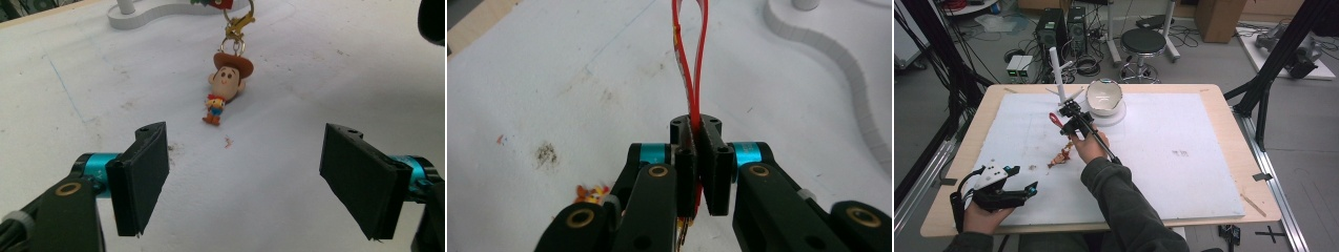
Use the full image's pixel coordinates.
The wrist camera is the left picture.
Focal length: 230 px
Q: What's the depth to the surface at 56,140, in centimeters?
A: 19.8 centimeters or so.
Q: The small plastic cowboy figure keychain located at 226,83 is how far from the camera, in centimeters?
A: 20.9 centimeters, roughly.
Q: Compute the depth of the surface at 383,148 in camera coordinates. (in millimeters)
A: Depth: 188 millimeters.
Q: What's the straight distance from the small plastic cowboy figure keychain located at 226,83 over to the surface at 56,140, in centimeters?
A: Estimated: 15.8 centimeters.
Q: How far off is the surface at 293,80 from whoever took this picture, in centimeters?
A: 24.8 centimeters or so.
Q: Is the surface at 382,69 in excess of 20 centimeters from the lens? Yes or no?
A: Yes.
